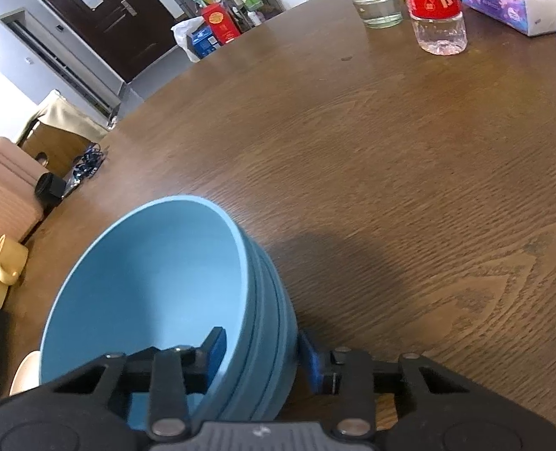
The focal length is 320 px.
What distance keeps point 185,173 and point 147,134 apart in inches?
8.23

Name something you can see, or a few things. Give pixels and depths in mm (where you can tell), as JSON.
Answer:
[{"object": "stacked blue bowls", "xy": [160, 286], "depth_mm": 191}, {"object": "red-labelled bottle", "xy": [436, 2]}, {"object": "wooden table", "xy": [410, 167], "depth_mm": 238}]

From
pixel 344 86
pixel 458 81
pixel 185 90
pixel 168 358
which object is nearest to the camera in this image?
pixel 168 358

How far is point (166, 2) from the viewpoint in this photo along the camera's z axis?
11.685 feet

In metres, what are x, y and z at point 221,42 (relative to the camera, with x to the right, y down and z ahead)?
(-0.332, -1.152, 1.706)

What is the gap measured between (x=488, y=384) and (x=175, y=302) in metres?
0.200

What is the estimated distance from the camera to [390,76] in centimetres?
30.9

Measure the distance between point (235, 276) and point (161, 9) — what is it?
5.020 meters

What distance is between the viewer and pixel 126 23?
3554 millimetres

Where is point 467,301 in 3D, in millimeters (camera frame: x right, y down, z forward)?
(118, 44, 167)

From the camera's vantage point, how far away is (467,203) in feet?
0.655

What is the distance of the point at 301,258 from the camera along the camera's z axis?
238 mm

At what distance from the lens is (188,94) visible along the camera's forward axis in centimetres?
52.8

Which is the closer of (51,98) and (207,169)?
(207,169)

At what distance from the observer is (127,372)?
0.076 m

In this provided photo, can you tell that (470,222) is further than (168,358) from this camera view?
Yes

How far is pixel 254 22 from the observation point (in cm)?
175.9

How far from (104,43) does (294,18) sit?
15.427ft
